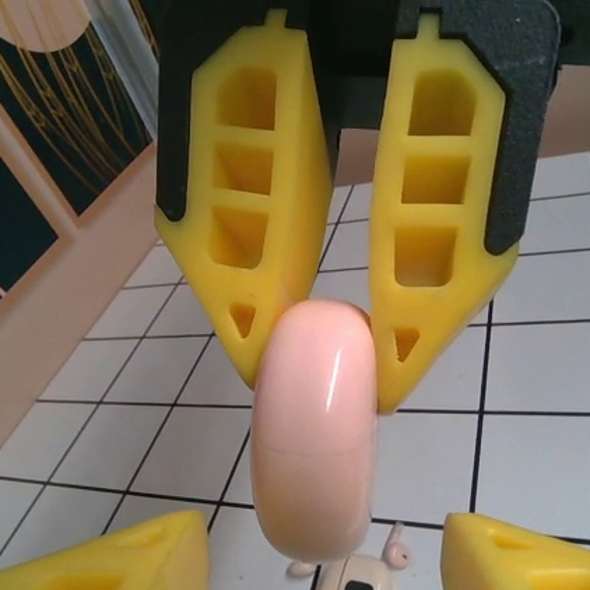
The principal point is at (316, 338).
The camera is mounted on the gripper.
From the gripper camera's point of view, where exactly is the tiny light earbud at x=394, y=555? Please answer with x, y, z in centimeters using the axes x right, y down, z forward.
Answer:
(5.3, 14.5, 36.9)
